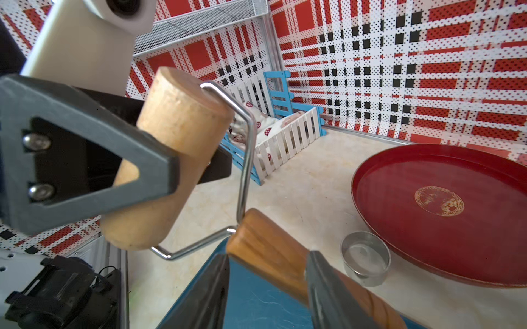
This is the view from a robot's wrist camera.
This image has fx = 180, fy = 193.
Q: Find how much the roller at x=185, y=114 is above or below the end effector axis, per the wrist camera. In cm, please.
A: 6.9 cm up
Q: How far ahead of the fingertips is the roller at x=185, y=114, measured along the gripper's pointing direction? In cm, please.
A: 1.7 cm
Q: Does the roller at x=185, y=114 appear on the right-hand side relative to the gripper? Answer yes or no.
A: no
